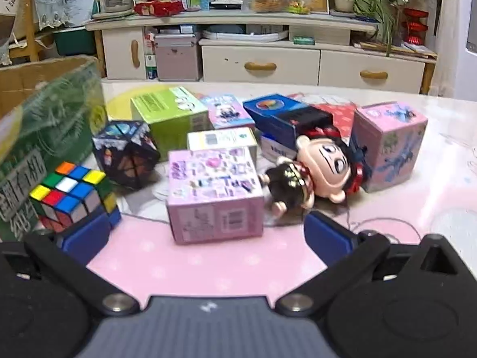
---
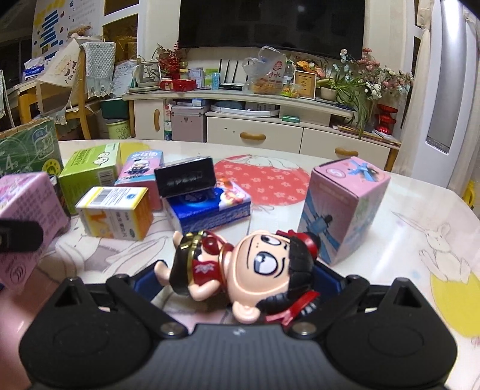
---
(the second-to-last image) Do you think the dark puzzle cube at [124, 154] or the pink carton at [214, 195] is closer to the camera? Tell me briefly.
That's the pink carton.

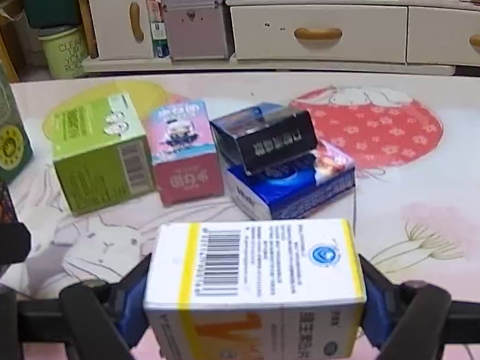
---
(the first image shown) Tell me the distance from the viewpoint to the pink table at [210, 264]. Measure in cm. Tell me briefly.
20.0 cm or so.

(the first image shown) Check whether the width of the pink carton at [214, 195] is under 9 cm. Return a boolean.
True

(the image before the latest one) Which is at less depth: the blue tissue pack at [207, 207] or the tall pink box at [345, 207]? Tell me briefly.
Should be the tall pink box.

